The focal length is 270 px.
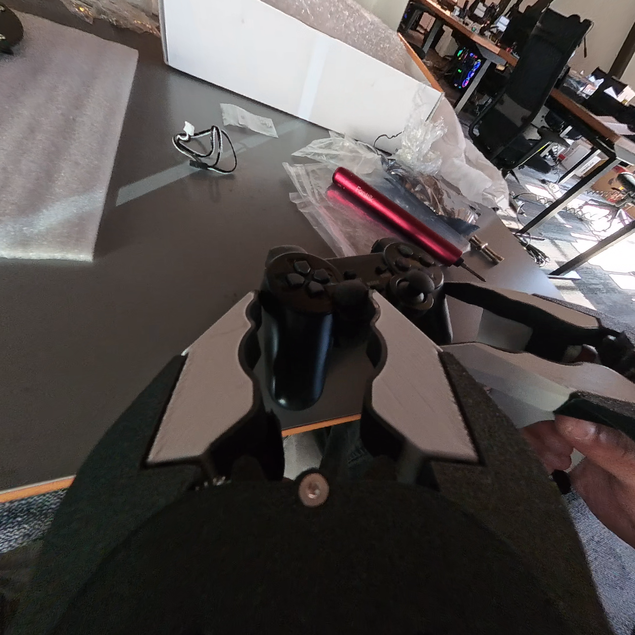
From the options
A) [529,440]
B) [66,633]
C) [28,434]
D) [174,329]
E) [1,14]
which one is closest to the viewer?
[66,633]

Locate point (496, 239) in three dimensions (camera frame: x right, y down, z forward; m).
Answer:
(0.250, -0.108, 0.371)

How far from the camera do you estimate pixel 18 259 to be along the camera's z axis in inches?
5.85

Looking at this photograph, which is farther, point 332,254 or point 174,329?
point 332,254

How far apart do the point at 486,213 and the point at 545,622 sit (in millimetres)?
481

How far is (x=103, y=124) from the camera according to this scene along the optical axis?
0.729 ft

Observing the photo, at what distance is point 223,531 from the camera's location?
0.151ft

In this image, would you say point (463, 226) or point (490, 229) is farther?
point (490, 229)

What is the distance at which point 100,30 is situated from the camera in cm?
30.5

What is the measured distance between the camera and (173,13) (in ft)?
0.90

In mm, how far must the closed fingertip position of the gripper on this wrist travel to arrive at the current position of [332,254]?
96

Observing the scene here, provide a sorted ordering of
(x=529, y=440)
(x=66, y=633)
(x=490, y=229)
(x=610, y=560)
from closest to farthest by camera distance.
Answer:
(x=66, y=633)
(x=529, y=440)
(x=490, y=229)
(x=610, y=560)

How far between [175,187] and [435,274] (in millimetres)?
216

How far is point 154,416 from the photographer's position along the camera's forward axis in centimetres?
6.9

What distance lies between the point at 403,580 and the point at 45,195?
10.07 inches

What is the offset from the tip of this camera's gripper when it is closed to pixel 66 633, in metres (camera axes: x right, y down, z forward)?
(-0.034, 0.058, -0.116)

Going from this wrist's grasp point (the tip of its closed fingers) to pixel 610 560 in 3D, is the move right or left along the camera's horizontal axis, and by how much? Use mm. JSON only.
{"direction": "right", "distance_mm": 1060}

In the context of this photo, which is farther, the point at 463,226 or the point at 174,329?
the point at 463,226

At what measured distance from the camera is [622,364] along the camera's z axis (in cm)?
15.4

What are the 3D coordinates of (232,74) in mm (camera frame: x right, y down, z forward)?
(-102, -291, 319)

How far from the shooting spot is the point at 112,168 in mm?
205

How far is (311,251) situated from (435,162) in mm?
224

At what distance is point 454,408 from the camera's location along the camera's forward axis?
0.237 ft

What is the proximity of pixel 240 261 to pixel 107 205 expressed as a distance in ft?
0.32

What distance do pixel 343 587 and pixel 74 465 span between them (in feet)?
0.43

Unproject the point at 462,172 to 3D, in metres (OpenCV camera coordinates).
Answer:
(0.194, -0.195, 0.357)

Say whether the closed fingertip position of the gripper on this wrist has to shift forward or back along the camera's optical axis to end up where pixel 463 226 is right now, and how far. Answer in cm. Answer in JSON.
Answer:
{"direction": "forward", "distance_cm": 16.5}
